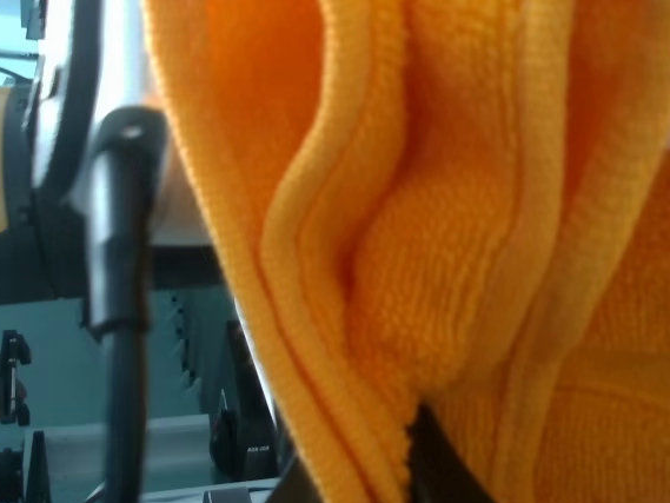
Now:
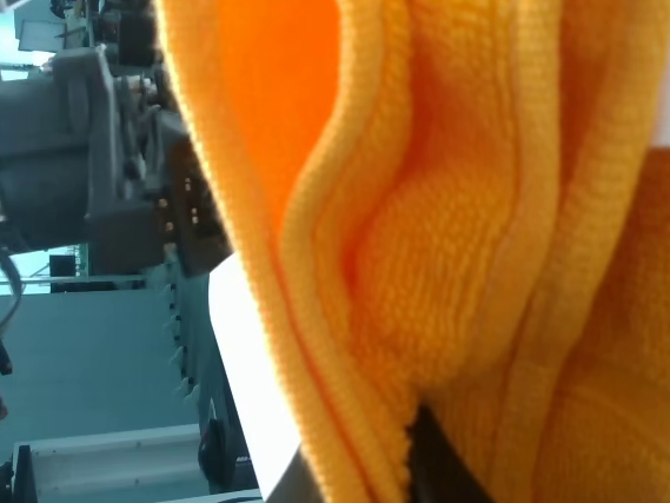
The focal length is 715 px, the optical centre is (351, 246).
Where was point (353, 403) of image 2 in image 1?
moved
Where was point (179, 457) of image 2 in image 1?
[190, 447]
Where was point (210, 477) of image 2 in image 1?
[220, 468]
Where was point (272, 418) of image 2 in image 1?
hidden
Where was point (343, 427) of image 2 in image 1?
moved
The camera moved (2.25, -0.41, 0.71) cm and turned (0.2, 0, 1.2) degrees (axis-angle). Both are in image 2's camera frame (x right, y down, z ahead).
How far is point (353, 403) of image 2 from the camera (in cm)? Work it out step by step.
In image 1: it moved, so can't triangulate
Estimated depth ≈ 9.4 cm
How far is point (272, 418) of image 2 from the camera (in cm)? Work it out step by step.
In image 1: hidden, so can't triangulate
Estimated depth ≈ 42.3 cm
